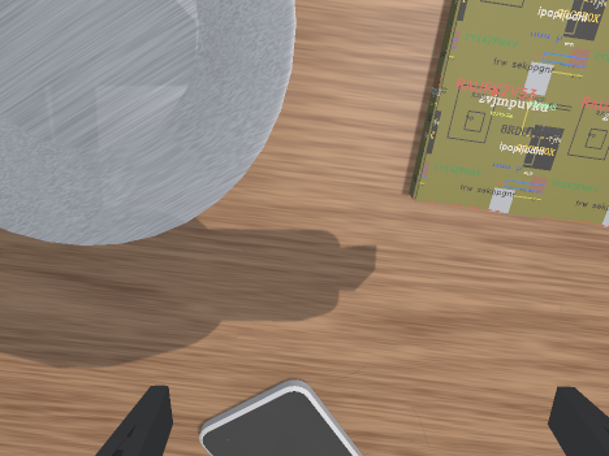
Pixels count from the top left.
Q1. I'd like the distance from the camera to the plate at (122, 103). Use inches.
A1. 7.7 inches

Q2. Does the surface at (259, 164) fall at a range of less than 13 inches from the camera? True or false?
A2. true

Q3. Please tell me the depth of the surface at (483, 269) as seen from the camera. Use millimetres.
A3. 223 millimetres

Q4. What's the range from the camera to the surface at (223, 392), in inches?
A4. 9.9 inches

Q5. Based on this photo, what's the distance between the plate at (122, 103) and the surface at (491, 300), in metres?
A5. 0.190 metres

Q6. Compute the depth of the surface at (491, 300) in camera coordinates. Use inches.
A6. 9.0 inches

